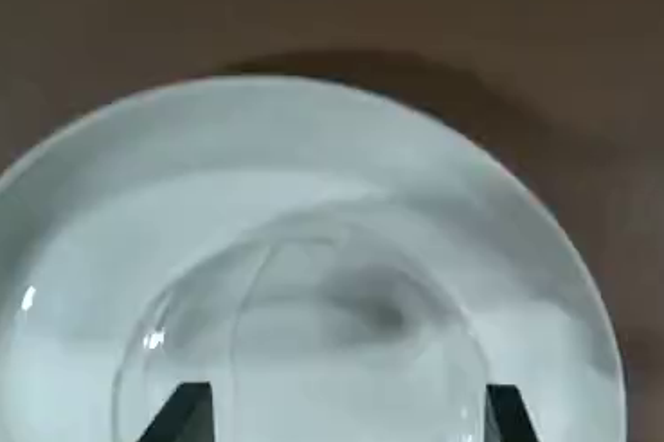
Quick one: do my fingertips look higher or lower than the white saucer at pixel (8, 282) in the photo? lower
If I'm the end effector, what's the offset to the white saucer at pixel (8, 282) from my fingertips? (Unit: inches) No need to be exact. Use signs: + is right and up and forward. -4, 1, 1
